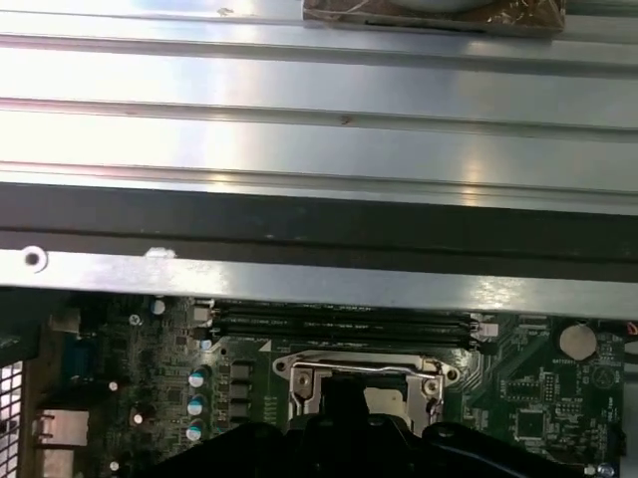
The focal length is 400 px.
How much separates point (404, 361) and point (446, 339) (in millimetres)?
26

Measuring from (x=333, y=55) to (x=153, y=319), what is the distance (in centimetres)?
19.1

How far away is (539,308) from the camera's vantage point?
0.07 metres

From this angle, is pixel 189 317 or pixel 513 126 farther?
pixel 513 126

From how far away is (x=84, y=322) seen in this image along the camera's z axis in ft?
0.65

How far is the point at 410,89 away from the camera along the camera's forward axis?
9.67 inches

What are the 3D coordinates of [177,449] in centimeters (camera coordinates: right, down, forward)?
(-7.6, 11.4, 21.6)

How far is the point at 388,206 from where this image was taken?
0.07 m

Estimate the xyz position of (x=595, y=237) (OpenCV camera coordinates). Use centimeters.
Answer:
(4.9, -0.1, 6.9)

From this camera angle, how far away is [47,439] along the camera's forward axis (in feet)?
0.62

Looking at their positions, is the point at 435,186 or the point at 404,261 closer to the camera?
the point at 404,261

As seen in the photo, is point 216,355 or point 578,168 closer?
point 216,355

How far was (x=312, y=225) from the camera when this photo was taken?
0.226ft

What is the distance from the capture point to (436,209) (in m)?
0.07

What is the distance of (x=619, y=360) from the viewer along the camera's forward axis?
21.7cm

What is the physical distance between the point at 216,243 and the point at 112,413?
19.5 centimetres

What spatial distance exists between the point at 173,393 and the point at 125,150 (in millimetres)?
149
